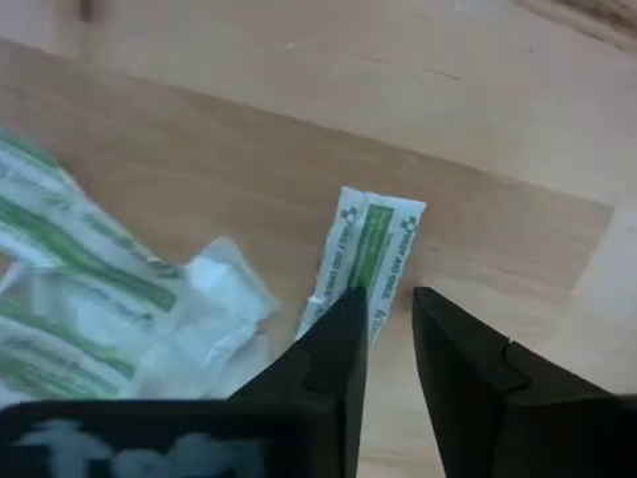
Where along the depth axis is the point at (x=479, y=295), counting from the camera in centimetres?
11.1cm.
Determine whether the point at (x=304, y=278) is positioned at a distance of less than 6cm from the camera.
No.
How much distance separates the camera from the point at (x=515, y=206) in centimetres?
10.1cm.
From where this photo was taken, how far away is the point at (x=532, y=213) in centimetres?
10.2cm.
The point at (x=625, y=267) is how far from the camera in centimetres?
11.1cm.
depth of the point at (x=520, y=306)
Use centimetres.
11.3cm.
